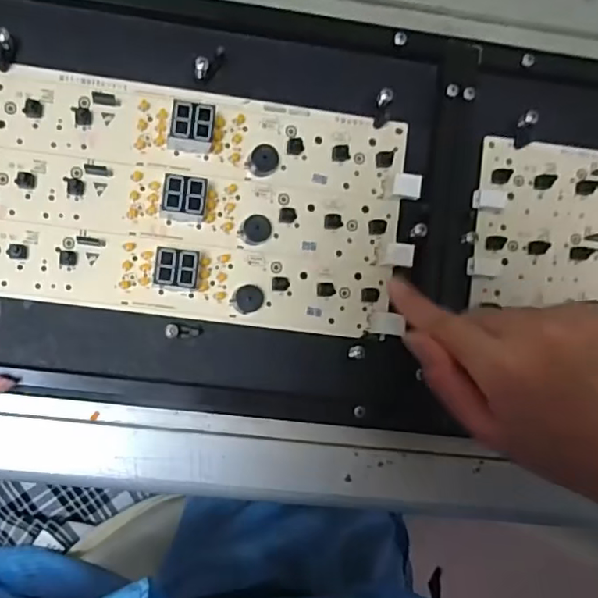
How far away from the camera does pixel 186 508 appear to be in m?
0.443

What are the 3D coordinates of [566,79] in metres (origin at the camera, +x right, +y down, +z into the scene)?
(0.152, -0.129, 0.391)

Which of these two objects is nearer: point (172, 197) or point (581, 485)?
point (581, 485)

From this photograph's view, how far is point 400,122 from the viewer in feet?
1.202

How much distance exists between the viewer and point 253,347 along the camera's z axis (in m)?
0.327

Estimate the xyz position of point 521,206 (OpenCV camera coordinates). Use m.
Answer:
(0.130, -0.054, 0.387)

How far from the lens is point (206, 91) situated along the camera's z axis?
33.2cm

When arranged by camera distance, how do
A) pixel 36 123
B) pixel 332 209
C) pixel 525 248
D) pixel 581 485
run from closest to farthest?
pixel 581 485, pixel 36 123, pixel 332 209, pixel 525 248

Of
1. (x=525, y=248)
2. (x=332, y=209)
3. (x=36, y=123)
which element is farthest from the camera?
(x=525, y=248)

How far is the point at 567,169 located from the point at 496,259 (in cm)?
7.5

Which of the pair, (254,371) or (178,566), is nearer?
(254,371)

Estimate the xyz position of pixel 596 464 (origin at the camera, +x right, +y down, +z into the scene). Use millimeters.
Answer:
(122, 73, 262)

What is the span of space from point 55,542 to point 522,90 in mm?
487

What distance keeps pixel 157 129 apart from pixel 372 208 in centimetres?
13.7

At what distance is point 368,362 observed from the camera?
1.127 feet

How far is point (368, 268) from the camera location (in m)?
0.352

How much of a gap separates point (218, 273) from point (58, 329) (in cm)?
9.9

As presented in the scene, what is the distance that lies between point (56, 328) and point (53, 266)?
0.035 meters

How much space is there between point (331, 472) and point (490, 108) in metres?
0.240

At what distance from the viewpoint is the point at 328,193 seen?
348 mm

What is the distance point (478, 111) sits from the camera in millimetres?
375

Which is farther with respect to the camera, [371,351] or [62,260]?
[371,351]

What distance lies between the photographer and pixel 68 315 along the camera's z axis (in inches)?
11.63
